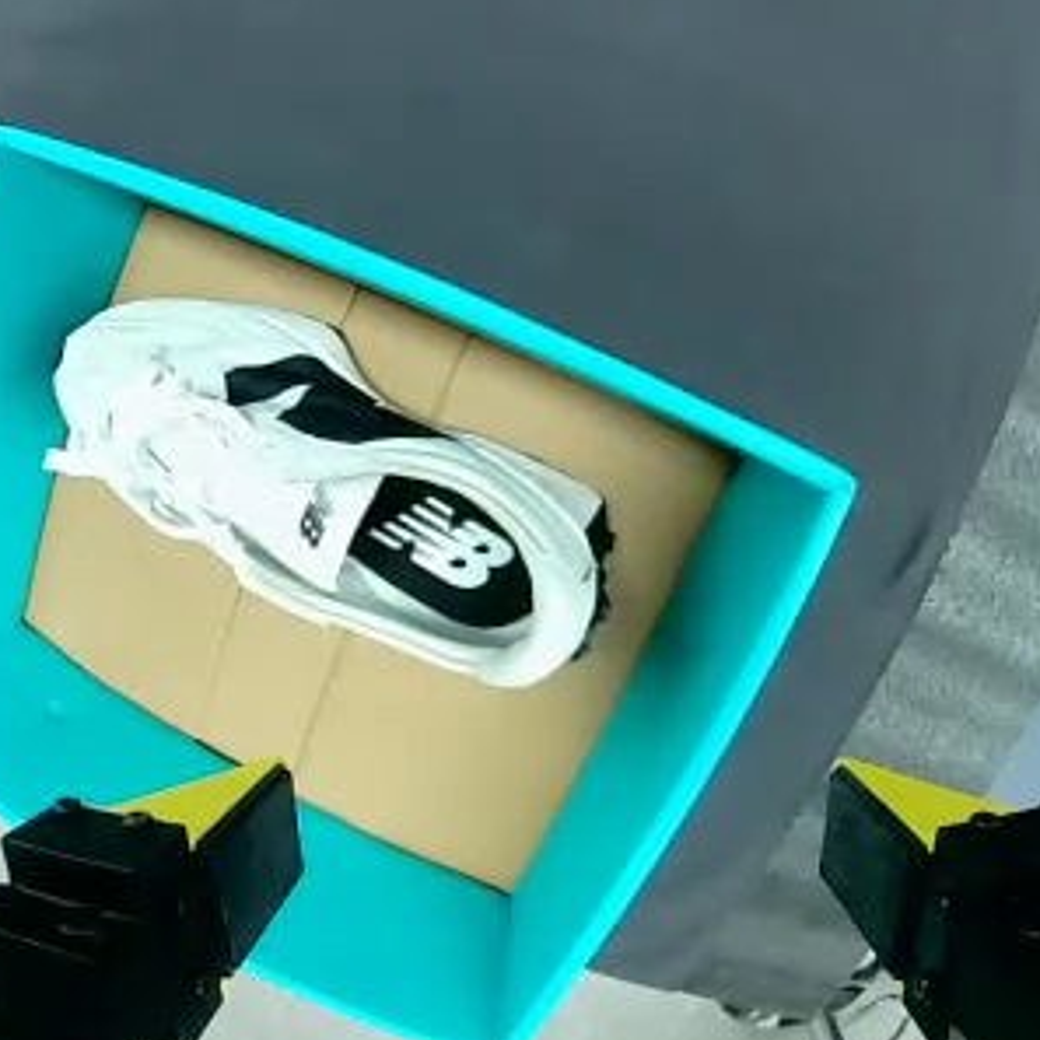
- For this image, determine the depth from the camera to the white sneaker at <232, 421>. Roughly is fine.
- Looks like 27 cm.
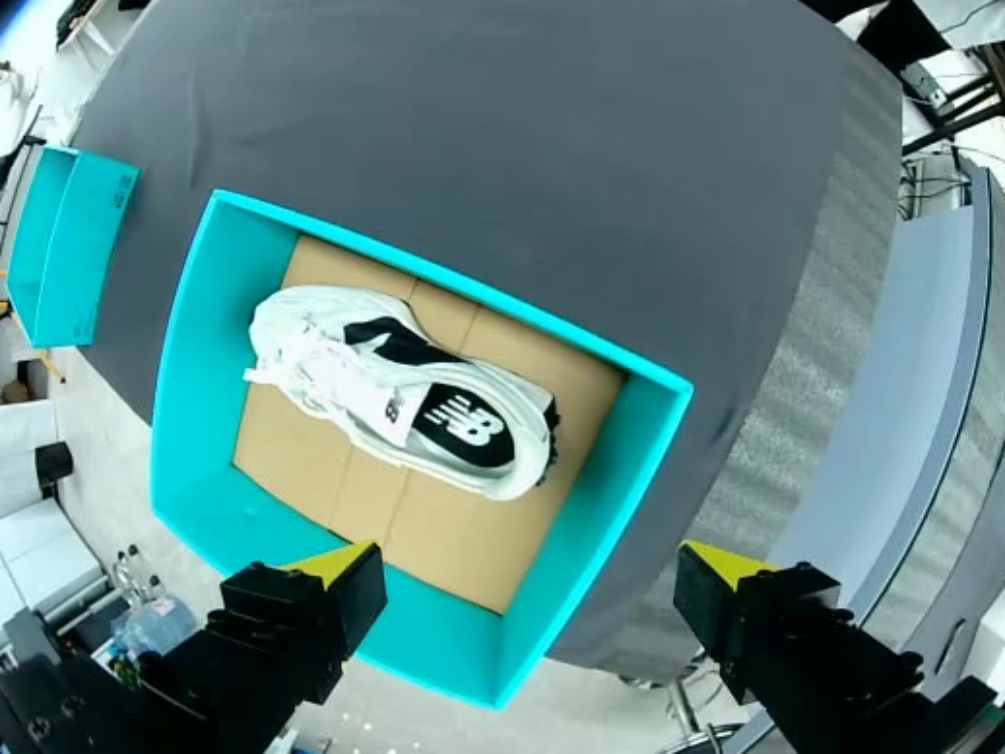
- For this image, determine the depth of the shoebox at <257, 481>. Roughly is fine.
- Looks like 38 cm.
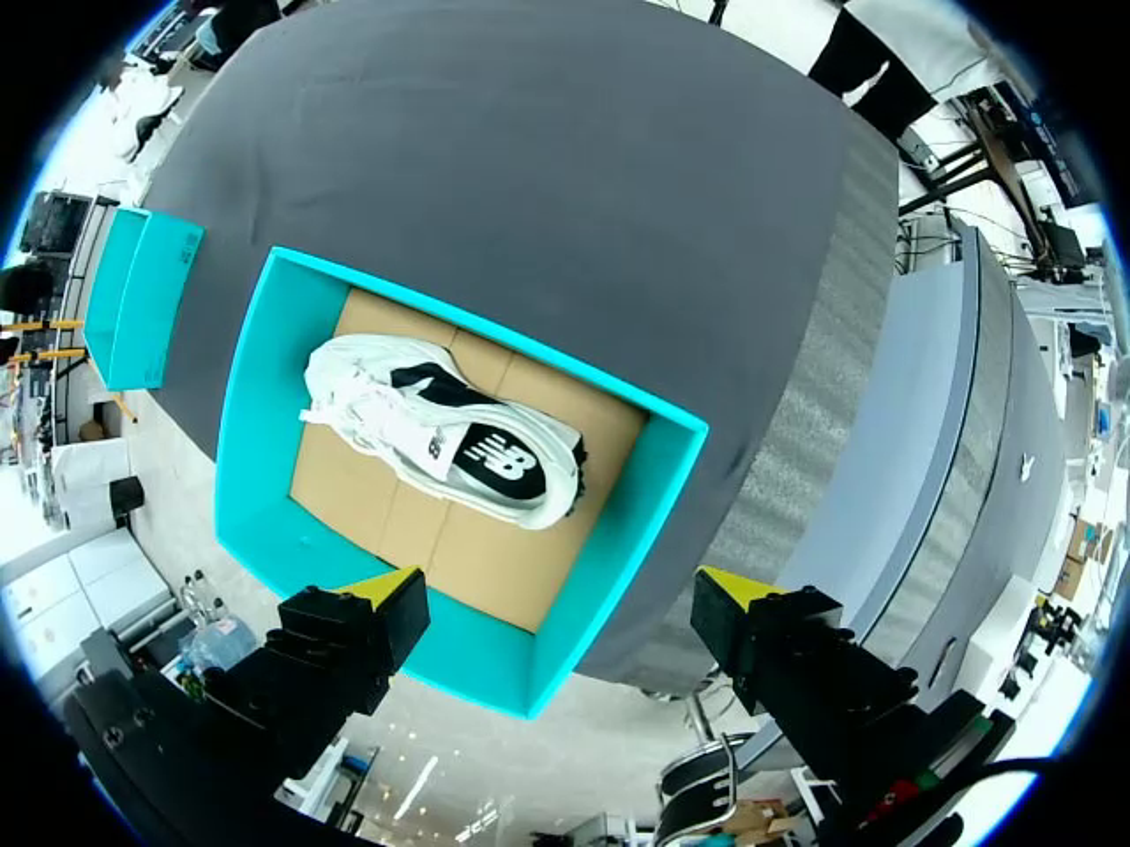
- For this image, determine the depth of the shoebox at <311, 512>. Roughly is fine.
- Looks like 38 cm.
